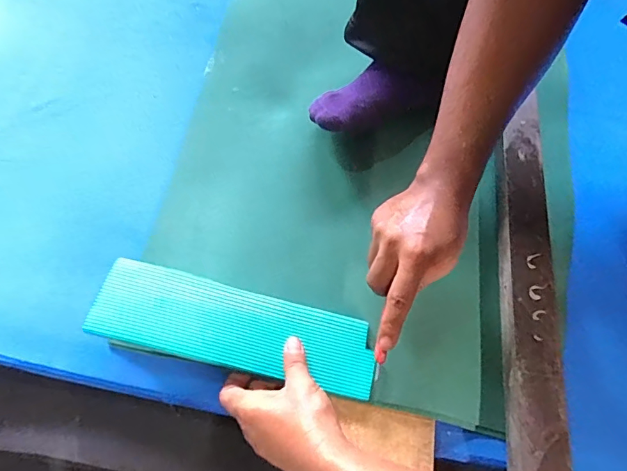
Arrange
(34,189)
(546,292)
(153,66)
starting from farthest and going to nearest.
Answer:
(153,66) > (34,189) > (546,292)

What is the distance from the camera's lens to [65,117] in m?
0.617

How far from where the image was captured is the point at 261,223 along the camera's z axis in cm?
54.4

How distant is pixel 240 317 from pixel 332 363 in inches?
4.24

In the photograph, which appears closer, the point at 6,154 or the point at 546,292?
the point at 546,292

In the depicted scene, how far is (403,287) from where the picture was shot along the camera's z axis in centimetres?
41.1

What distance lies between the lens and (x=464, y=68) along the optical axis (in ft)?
1.361

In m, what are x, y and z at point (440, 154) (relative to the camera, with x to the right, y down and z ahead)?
(0.124, -0.079, 0.439)

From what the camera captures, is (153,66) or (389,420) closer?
(389,420)

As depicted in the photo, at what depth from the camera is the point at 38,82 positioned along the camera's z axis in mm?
632

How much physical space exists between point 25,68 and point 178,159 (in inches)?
10.55

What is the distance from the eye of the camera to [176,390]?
488mm

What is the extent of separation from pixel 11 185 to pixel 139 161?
15.7 centimetres

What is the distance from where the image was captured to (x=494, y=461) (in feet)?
1.526

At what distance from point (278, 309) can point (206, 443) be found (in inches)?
7.19

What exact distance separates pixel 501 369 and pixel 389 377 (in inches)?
5.17

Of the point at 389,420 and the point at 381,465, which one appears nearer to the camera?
the point at 381,465

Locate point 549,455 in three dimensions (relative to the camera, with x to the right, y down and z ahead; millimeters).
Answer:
(232, 216, 444)

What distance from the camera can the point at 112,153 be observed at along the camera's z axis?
0.606m

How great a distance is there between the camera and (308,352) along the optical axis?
1.539 feet

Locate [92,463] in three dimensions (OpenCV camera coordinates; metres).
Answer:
(-0.239, 0.246, 0.489)

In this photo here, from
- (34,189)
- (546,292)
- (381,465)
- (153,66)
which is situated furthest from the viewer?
(153,66)

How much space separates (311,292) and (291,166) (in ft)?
0.599
